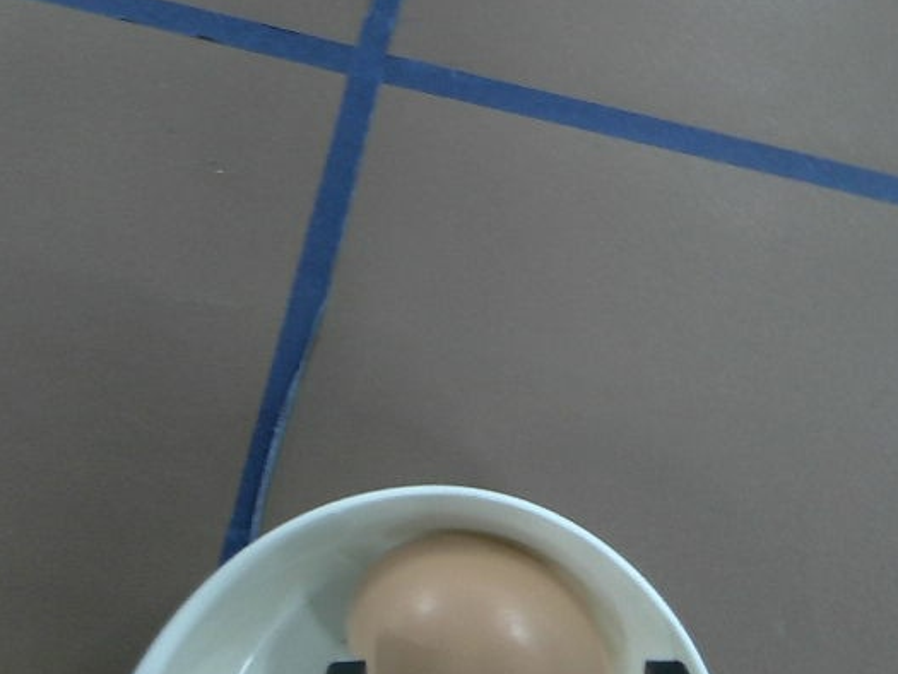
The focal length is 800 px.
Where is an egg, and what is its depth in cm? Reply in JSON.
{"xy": [455, 606], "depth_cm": 16.4}
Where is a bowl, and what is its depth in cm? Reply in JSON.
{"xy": [265, 618], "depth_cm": 18.0}
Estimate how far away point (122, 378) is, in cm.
20.5
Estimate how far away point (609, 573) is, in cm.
16.7
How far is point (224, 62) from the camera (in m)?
0.23
